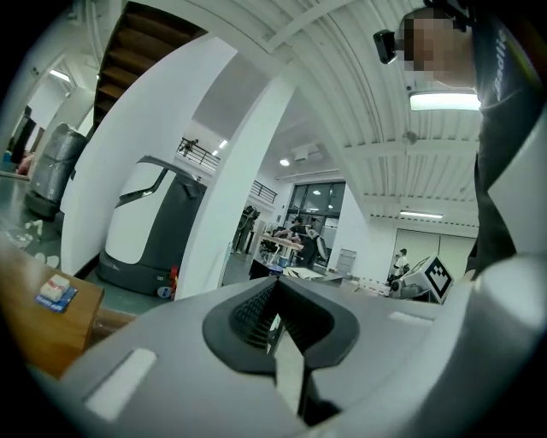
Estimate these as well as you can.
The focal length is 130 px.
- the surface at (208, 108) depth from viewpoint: 4.0 m.
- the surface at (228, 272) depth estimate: 1.9 m.
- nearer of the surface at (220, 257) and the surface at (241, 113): The surface at (220, 257).
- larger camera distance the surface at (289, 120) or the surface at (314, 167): The surface at (314, 167).
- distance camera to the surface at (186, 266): 0.6 m.
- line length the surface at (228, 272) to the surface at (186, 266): 1.6 m.
